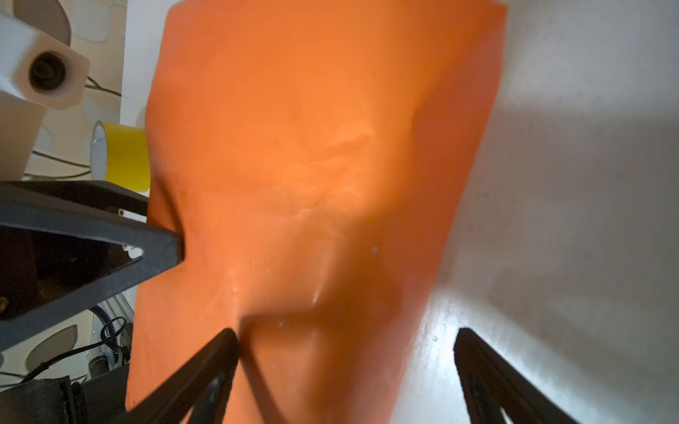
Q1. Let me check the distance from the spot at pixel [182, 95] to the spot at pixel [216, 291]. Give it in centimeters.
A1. 7.9 centimeters

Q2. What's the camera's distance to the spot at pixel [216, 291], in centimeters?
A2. 9.6 centimeters

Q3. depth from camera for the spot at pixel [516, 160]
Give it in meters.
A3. 0.106 meters

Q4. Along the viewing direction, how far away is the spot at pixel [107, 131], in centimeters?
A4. 30.6 centimeters

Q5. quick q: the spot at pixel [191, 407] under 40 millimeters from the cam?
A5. no

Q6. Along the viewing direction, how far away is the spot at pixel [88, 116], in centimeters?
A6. 44.6 centimeters

